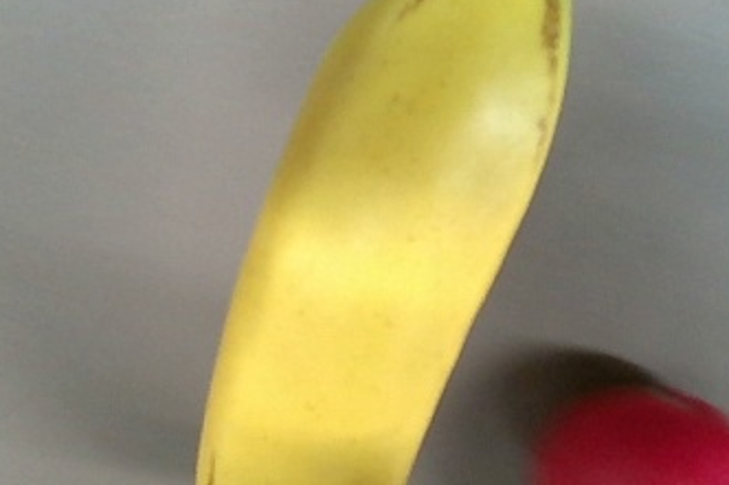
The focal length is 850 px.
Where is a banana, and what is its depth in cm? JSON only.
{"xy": [407, 176], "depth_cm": 10.9}
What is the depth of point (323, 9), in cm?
25.5
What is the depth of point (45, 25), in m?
0.26
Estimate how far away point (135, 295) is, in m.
0.29
